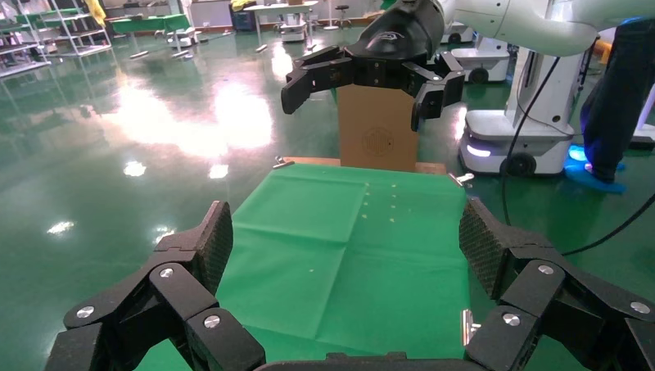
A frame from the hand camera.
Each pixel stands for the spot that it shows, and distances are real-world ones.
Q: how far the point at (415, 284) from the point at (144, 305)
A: approx. 701 millimetres
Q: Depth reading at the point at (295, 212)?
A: approx. 939 millimetres
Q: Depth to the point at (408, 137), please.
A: approx. 1852 millimetres
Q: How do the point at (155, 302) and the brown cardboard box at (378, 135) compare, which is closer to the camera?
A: the point at (155, 302)
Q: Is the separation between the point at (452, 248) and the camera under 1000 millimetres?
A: yes
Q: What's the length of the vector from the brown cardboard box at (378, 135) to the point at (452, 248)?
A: approx. 1115 millimetres
